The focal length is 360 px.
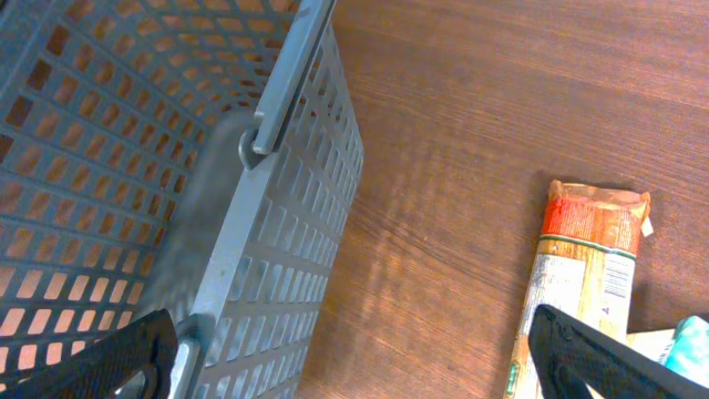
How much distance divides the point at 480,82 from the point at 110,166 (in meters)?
0.440

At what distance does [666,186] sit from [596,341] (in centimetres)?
40.9

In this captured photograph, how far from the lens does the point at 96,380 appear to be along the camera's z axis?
0.218 feet

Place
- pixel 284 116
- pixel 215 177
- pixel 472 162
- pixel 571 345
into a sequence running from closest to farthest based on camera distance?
pixel 571 345, pixel 284 116, pixel 472 162, pixel 215 177

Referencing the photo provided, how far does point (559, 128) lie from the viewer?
0.420 meters

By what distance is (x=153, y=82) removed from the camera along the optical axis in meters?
0.381

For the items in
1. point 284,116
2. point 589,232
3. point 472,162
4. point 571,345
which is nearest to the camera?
point 571,345

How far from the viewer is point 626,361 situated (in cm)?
6.7

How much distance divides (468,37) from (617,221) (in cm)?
30.0

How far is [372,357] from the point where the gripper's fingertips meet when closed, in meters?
0.334

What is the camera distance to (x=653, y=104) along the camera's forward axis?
40.1 cm

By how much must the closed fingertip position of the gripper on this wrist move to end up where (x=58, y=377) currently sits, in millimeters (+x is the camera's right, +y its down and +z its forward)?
(-50, -4, -35)

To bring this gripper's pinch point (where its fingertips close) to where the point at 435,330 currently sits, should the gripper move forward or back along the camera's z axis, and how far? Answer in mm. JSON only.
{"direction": "forward", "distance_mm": 294}

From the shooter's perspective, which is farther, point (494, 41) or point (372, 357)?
point (494, 41)

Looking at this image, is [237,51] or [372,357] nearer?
[237,51]

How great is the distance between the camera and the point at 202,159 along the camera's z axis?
0.482 m

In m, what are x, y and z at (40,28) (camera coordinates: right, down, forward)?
(-0.244, -0.133, 0.276)

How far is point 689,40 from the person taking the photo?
411mm

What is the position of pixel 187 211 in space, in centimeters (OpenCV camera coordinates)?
(-22.0, 1.4, 46.9)

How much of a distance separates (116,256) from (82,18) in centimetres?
24.4

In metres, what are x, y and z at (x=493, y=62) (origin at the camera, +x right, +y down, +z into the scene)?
(0.180, -0.180, 0.468)

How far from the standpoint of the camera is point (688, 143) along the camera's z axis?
38.0 cm

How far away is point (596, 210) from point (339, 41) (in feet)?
1.351

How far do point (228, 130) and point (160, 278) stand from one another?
213mm

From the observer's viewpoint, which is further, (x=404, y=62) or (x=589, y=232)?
(x=404, y=62)

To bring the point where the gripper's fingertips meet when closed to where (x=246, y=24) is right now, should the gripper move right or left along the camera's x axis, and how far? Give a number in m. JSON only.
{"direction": "left", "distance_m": 0.098}

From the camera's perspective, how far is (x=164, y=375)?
9.0 centimetres
